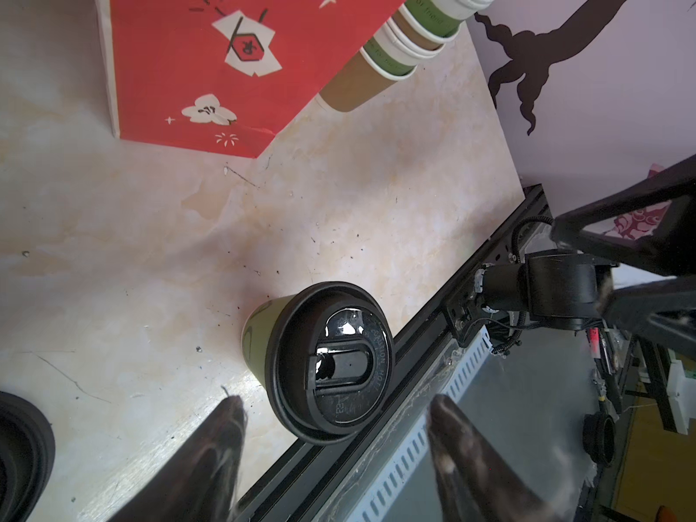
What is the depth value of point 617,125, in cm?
51.6 centimetres
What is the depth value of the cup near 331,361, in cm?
16.2 centimetres
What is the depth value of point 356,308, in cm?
17.8 centimetres
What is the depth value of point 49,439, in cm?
17.6 centimetres
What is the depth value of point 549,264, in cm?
34.1 centimetres
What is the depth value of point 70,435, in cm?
18.5 centimetres
